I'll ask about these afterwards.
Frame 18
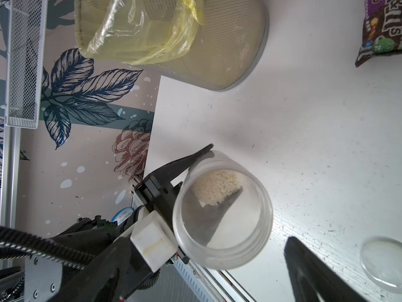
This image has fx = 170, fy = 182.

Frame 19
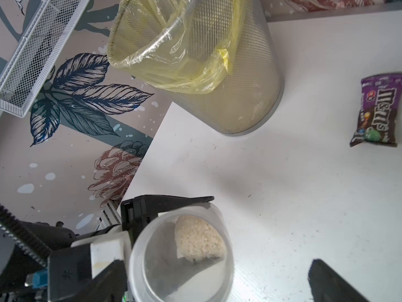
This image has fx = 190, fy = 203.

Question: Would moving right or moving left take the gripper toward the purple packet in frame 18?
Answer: Right

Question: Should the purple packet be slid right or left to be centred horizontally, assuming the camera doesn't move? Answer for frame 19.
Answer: Left

